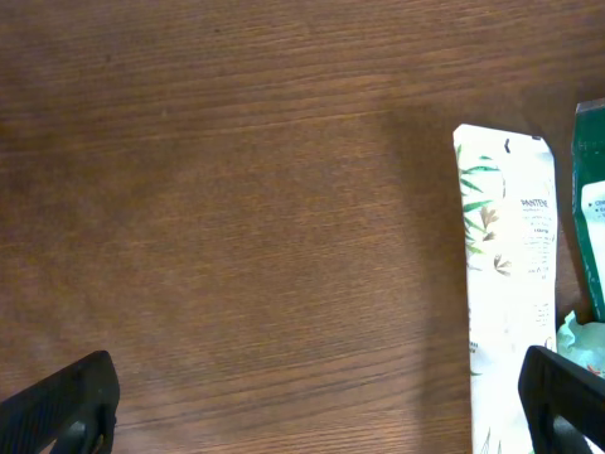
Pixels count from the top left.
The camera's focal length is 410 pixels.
Q1. depth of the surface at 228,130
Use inches. Round it. Return JSON.
A1. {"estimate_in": 10}

Q2. What's the distance between the surface at 106,129 and the surface at 228,130 (inches)? Round it. Return JSON.
A2. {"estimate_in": 3}

Q3. What is the distance between the surface at 71,341 and the surface at 276,438, measured point to point (inches)? Round it. Return JSON.
A3. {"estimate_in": 5}

